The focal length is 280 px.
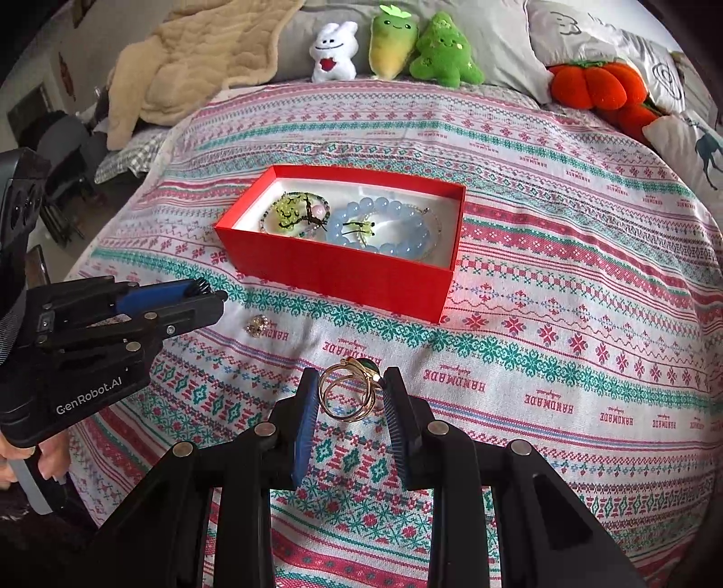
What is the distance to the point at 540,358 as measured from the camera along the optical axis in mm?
157

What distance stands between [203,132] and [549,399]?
0.73m

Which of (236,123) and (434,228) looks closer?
(434,228)

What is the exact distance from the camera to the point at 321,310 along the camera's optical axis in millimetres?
200

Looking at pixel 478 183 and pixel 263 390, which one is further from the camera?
pixel 478 183

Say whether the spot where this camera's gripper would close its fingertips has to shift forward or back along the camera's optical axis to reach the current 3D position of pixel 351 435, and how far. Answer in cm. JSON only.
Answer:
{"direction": "forward", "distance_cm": 2.8}

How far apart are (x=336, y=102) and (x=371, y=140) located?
0.473ft

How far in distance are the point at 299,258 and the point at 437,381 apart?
12.4 centimetres

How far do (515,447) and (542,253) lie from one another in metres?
0.21

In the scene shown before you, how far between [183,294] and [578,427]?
27.8cm

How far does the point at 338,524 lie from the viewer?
0.373 feet

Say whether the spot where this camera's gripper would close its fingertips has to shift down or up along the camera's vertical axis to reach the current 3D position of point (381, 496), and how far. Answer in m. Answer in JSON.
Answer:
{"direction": "down", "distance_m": 0.068}

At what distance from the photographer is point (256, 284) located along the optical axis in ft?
0.75

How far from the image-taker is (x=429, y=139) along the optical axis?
1.010 feet

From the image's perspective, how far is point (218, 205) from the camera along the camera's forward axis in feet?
0.94

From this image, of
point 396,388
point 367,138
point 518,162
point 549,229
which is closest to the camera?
point 396,388

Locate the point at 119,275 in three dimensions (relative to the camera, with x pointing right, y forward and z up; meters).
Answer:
(-0.312, 0.269, 0.040)

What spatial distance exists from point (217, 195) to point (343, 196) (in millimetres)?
184

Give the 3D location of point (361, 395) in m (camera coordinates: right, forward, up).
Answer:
(0.005, 0.172, -0.058)

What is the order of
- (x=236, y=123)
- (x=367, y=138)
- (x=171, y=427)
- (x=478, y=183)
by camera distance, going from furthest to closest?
(x=236, y=123) > (x=367, y=138) > (x=478, y=183) > (x=171, y=427)

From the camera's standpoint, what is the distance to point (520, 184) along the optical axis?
0.26 meters

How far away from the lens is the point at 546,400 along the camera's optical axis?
143 millimetres

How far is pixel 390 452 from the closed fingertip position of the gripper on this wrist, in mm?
57

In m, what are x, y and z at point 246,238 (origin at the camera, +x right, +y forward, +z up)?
(-0.080, 0.191, 0.050)

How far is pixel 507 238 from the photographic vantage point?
0.22m

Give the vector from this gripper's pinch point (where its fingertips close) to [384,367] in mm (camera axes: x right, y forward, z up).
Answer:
(19, 51, -4)

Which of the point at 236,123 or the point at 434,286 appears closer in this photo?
the point at 434,286
